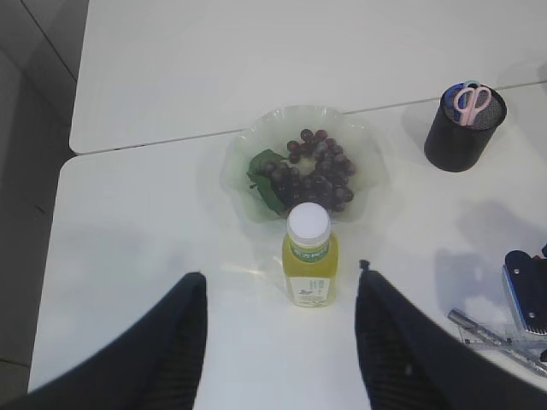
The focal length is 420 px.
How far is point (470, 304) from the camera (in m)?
0.536
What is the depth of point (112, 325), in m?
0.564
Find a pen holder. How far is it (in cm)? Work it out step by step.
Location: (463, 130)
Edge pixels: (435, 113), (488, 139)
Size in pixels = √((488 − 435)² + (139 − 113)²) = 59 px
Real size ≈ 7.6 cm
Depth = focal length × real size / size in pixels = 420 × 7.6 / 59 = 54.1 cm
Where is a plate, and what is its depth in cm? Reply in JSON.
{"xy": [240, 154], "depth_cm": 62.9}
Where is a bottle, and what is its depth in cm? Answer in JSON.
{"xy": [309, 257], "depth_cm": 41.7}
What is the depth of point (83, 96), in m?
0.784
